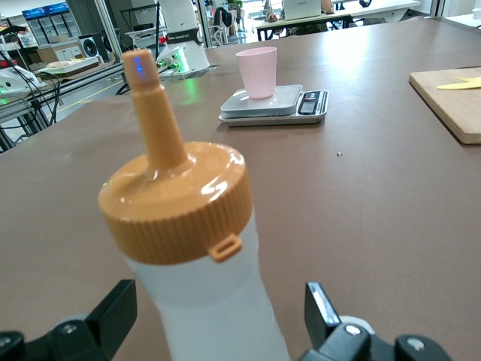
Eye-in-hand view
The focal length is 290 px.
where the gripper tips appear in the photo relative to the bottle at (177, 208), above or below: below
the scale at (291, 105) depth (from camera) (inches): 20
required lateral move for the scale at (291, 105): right
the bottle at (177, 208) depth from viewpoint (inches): 3
